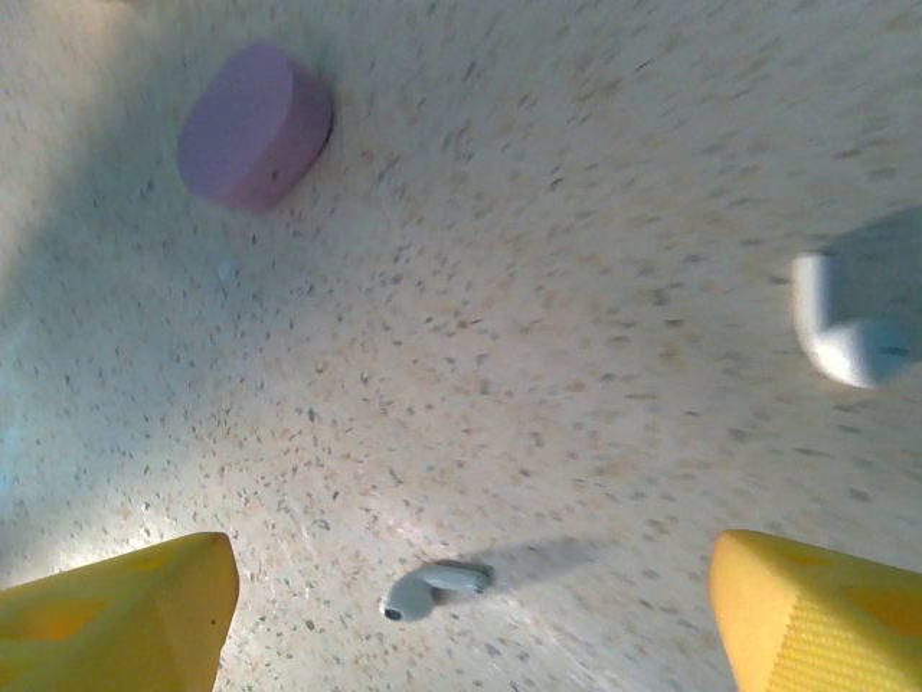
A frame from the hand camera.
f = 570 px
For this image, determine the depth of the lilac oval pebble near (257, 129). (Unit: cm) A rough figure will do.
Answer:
19
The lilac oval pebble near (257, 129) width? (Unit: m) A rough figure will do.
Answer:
0.04
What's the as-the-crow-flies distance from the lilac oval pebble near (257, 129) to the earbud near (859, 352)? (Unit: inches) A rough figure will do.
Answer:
7
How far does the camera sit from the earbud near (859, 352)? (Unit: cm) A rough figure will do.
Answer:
12
